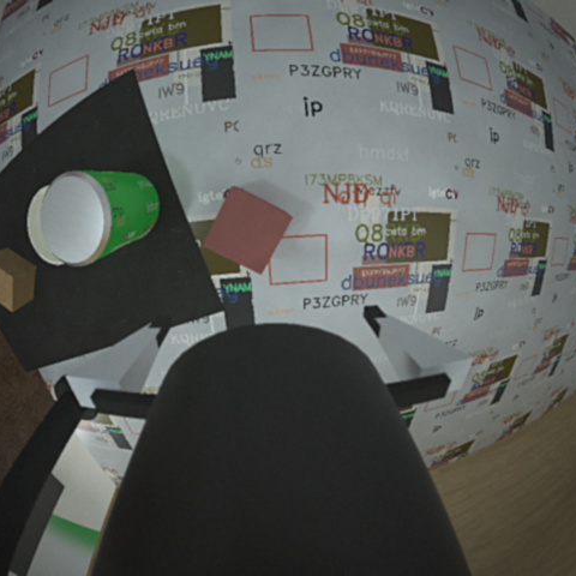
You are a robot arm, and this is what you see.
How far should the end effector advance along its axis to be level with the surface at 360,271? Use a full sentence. The gripper's remaining advance to be level with the surface at 360,271 is 157 millimetres.
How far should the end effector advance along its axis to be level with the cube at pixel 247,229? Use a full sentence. The gripper's remaining advance to be level with the cube at pixel 247,229 is 100 millimetres.
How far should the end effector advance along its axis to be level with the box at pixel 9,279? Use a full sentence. The gripper's remaining advance to be level with the box at pixel 9,279 is 103 millimetres.
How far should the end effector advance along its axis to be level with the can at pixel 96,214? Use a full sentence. The gripper's remaining advance to be level with the can at pixel 96,214 is 45 millimetres.
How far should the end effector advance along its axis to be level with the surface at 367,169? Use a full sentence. The gripper's remaining advance to be level with the surface at 367,169 is 159 millimetres.
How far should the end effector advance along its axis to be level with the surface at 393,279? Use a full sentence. The gripper's remaining advance to be level with the surface at 393,279 is 157 millimetres.
